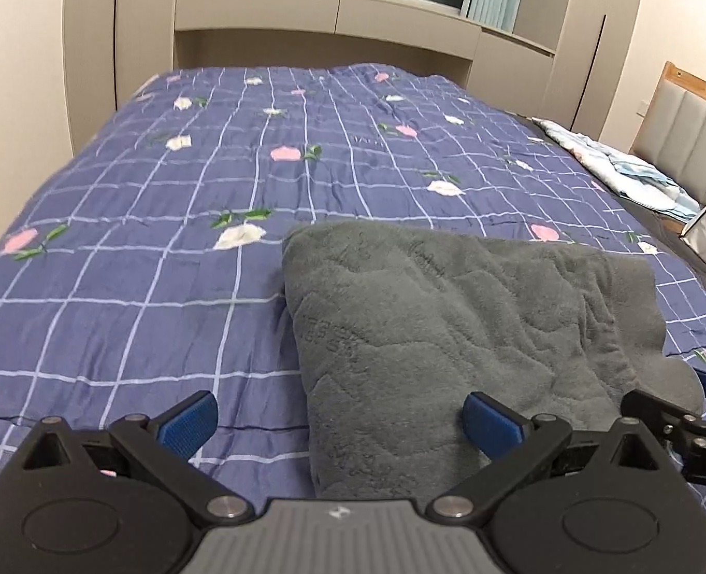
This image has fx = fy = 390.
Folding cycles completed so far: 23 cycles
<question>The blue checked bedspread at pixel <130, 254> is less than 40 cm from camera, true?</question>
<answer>yes</answer>
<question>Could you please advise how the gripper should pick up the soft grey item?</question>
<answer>Pinch a fold gently and lift</answer>
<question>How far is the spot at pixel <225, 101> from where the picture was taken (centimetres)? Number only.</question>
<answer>68.3</answer>
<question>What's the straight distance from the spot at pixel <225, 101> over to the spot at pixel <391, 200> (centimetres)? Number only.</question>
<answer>47.5</answer>
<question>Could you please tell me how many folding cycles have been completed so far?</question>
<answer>23 cycles</answer>
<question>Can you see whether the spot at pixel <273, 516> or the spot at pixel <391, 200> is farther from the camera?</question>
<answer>spot at pixel <391, 200></answer>
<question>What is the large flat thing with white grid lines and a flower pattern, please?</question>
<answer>A bedspread</answer>
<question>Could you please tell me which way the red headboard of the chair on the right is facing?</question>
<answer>The padded backrest on the right is not red; it is light grey or beige with a wooden edge.</answer>
